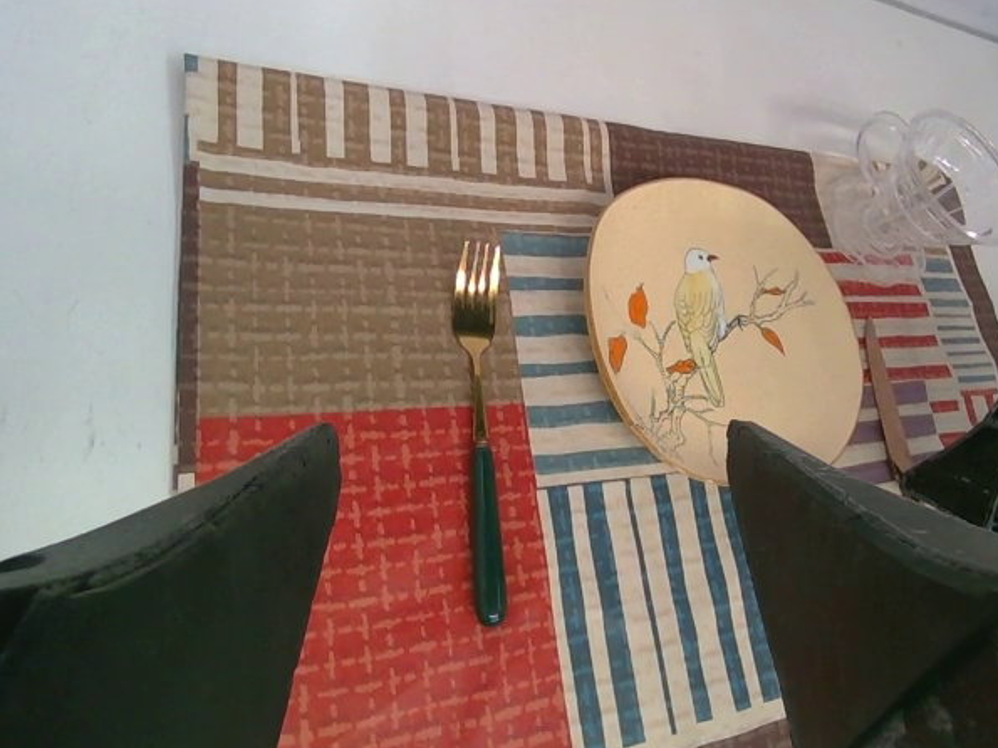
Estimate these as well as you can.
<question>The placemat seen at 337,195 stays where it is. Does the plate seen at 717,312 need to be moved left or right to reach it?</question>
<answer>left</answer>
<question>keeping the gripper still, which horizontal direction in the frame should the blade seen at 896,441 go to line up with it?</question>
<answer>left</answer>
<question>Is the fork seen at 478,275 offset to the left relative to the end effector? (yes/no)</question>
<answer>yes</answer>
